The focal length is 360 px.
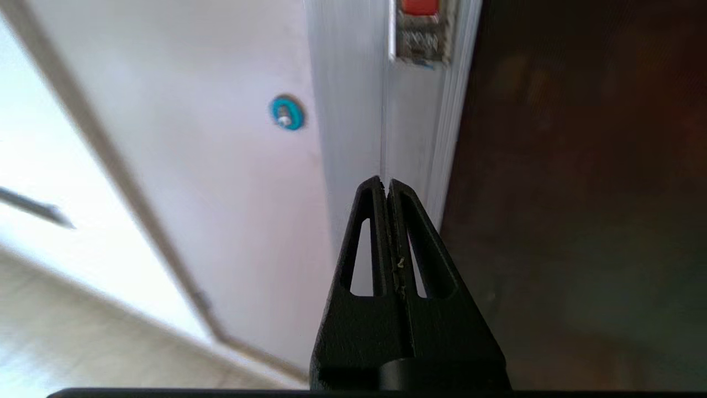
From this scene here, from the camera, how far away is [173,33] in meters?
0.511

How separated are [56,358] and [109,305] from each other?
0.869 feet

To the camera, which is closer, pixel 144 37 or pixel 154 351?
pixel 144 37

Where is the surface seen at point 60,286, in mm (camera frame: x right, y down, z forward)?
(-1454, 430, 1754)

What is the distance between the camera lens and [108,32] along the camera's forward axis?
568 mm

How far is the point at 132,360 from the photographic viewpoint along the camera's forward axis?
1.486 m

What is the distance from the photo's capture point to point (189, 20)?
0.484 meters

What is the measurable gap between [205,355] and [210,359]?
0.031 metres

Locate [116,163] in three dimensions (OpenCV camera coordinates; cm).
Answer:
(-54.3, -8.3, 81.2)

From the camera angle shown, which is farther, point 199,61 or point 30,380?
point 30,380

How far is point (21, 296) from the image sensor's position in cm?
172.2

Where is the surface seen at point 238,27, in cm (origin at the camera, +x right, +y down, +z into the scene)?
(-15.0, -22.1, 45.8)

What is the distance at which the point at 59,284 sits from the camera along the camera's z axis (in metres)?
1.765

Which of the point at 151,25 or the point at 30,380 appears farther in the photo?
the point at 30,380

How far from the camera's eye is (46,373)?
145.5cm

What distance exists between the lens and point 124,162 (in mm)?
822

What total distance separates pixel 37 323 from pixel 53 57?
1.540m

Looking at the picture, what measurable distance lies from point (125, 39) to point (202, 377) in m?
1.314

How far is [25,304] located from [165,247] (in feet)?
4.225

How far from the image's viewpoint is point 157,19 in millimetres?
507

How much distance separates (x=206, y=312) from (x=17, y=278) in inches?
51.93
